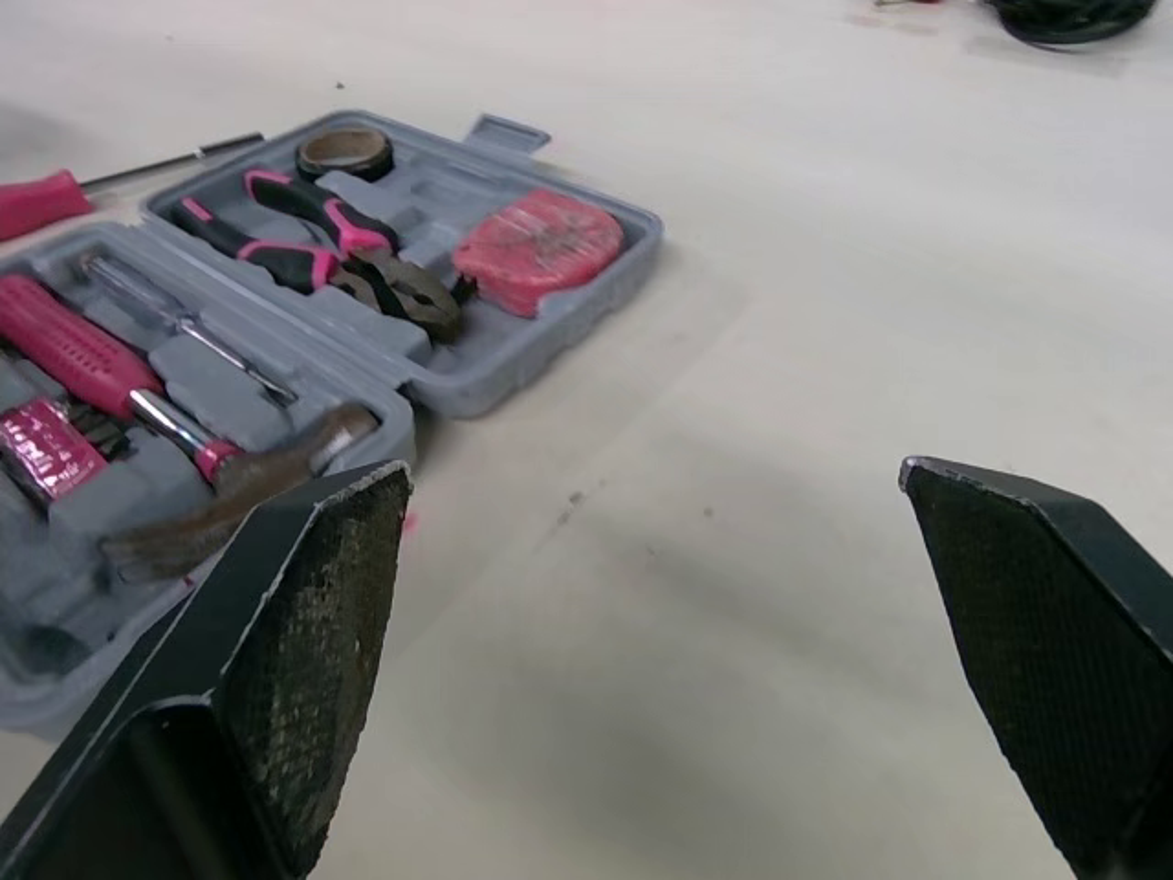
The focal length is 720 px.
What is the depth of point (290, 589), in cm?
6.5
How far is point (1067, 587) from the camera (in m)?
0.067
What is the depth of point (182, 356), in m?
0.235
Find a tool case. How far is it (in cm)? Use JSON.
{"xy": [70, 618], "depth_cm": 17.9}
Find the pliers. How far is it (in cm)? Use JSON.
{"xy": [396, 288], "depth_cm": 25.8}
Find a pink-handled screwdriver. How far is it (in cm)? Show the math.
Location: (99, 371)
Endpoints: (92, 404), (130, 350)
Size in the image = sqrt((130 - 92)**2 + (404 - 350)**2) = 66 px
True size ~ 2.1 cm
Distance from the camera = focal length * true size / size in the image = 720 * 2.1 / 66 = 22.9 cm
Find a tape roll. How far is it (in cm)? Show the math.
Location: (356, 151)
Endpoints: (297, 154), (393, 154)
Size in the image = 393 - 297 = 96 px
True size ~ 4.3 cm
Distance from the camera = focal length * true size / size in the image = 720 * 4.3 / 96 = 32.2 cm
